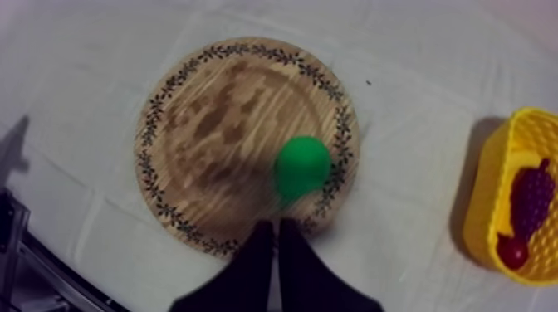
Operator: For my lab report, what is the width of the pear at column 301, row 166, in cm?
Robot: Just about 7 cm.
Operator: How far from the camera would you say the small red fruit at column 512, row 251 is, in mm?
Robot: 351 mm.
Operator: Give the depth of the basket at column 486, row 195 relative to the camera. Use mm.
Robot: I'd say 328 mm.
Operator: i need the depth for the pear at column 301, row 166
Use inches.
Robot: It's roughly 14 in from the lens.
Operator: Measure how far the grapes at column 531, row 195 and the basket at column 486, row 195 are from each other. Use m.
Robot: Best guess: 0.11 m.
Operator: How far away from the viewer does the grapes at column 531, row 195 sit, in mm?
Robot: Somewhere near 357 mm.
